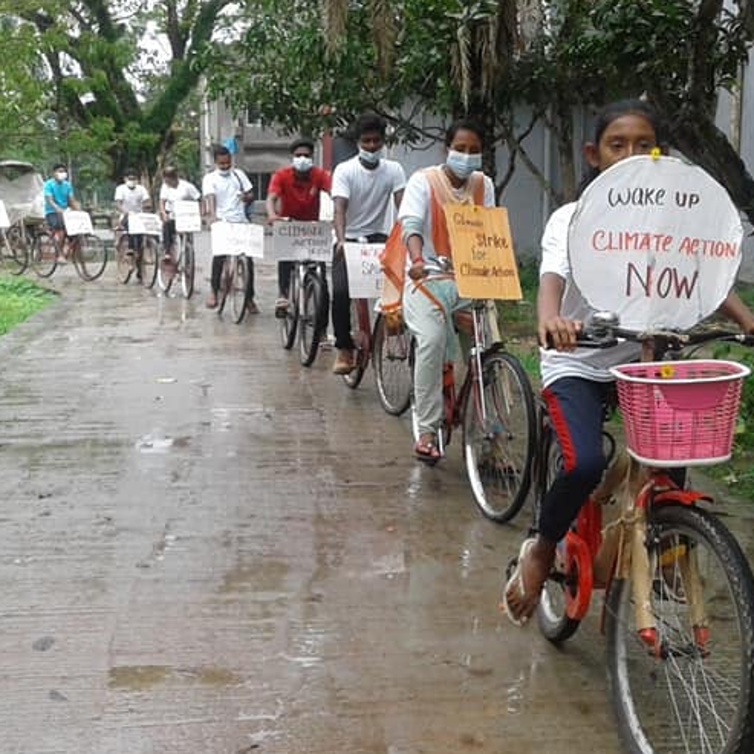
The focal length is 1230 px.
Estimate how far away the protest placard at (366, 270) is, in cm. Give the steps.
Endpoints: (364, 242), (364, 299)
Actual span ≈ 36.9 cm
Span in pixels = 299 − 242 = 57 px
Depth = focal length × actual span ÷ span in pixels = 1230 × 36.9 ÷ 57 = 796.3 cm
